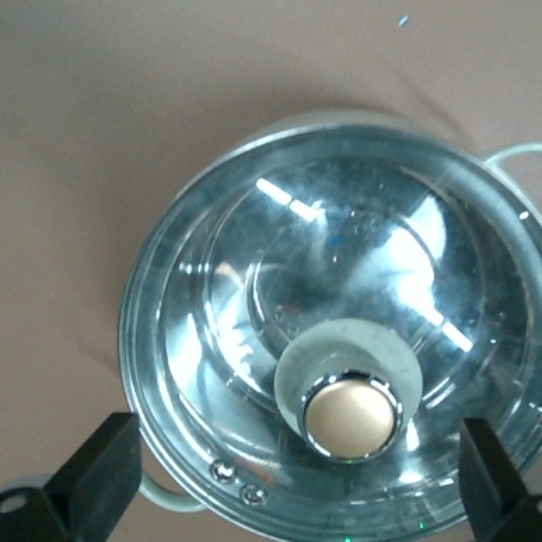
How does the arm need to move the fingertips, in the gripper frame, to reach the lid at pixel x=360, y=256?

1 inch to the right / 1 inch up / 8 inches forward.

